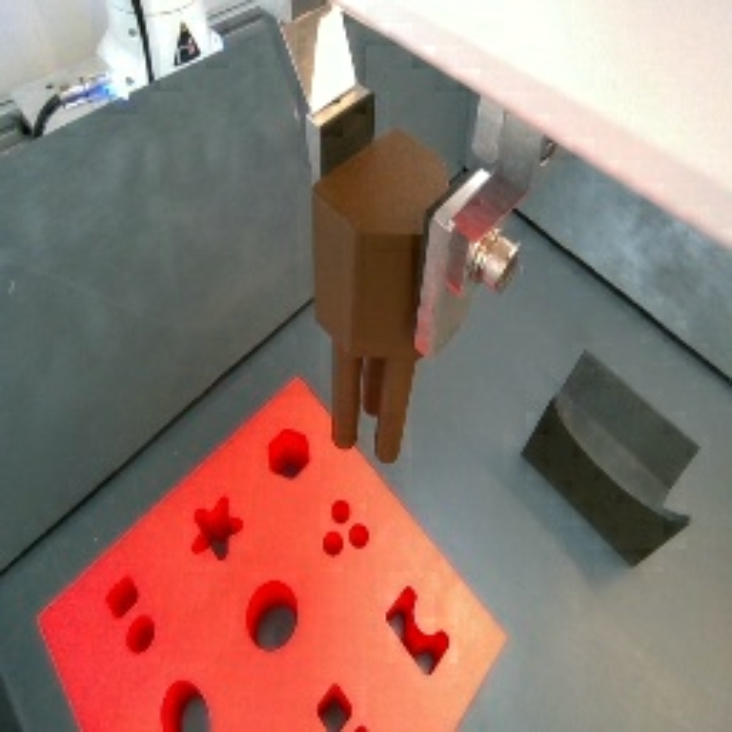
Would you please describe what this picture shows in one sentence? A robot gripper holds a brown piece with peg-like legs above a red board with variously shaped holes, while a dark block with a curved cutout lies on the grey surface to the right.
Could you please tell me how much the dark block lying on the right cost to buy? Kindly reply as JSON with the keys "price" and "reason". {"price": null, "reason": "The price can't be told from the photo."}
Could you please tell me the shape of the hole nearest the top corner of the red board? It is a hexagon.
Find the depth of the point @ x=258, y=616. It's roughly 0.334 m from the lens.
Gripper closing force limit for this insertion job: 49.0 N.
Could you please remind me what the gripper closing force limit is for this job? The gripper closing force limit is 49.0 N.
